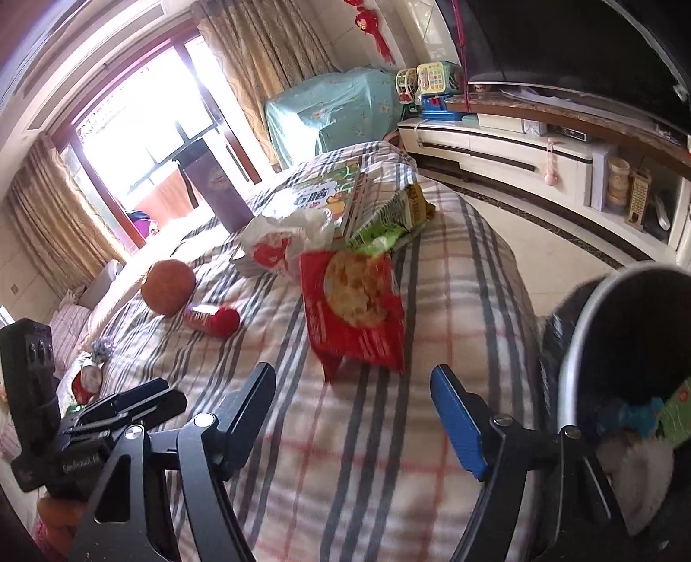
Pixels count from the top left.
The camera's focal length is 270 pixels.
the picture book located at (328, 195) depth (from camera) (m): 0.32
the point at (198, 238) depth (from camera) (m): 0.55
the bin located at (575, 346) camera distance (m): 0.10
